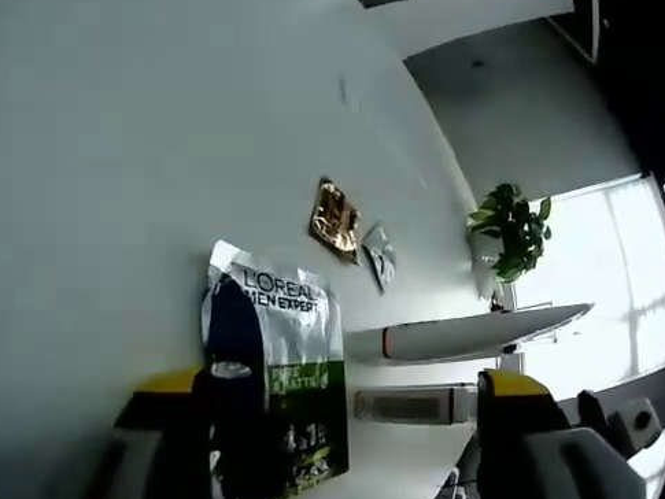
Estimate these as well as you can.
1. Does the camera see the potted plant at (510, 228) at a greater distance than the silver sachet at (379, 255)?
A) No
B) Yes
B)
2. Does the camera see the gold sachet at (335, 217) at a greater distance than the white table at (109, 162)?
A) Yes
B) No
A)
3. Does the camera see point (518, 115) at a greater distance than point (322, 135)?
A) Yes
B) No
A)
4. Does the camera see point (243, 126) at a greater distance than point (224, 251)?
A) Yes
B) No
A)
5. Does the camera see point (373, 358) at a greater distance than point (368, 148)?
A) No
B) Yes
A)
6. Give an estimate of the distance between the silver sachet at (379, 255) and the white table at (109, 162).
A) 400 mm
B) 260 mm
B)
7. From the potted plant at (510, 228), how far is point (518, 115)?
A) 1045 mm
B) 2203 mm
B)
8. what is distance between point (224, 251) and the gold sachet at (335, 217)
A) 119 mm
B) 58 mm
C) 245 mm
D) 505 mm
A)
